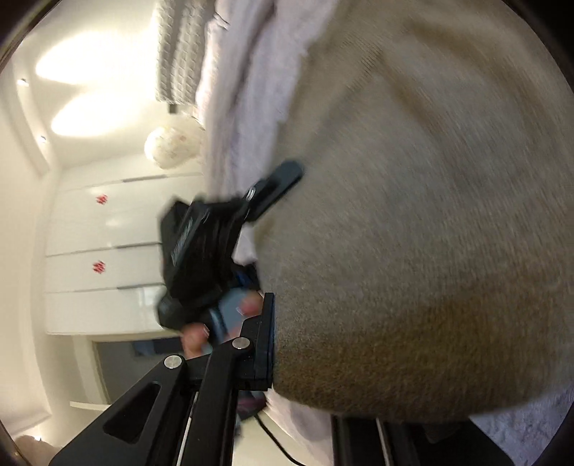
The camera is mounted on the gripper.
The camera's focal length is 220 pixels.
[request] Any idea how far the surface at (441, 172) is from the surface at (320, 105), in inches? Return JSON.
[reply] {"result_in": 5.3}
[request] At what distance from the camera does the surface at (188, 82) appear, in inches? Return JSON.
[reply] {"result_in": 46.6}
[request] Who is nearer to the camera, the surface at (387, 183) or the surface at (320, 105)? Return JSON.
[reply] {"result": "surface at (387, 183)"}
[request] How much distance separates the camera from the surface at (293, 65), in inches? Return JSON.
[reply] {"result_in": 8.4}
